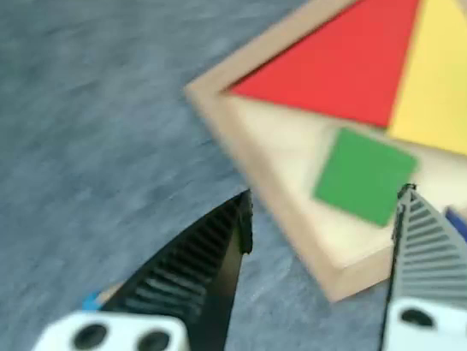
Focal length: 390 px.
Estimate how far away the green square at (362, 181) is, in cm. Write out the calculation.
Physical size ≈ 3.4 cm
Opposite edges: (349, 212), (380, 141)
Size in pixels = √((380 − 349)² + (212 − 141)²) = 77 px
Depth = focal length × physical size ÷ size in pixels = 390 × 3.4 ÷ 77 = 17.2 cm
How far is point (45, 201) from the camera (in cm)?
19.5
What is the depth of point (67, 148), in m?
0.187
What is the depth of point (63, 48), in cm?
17.5
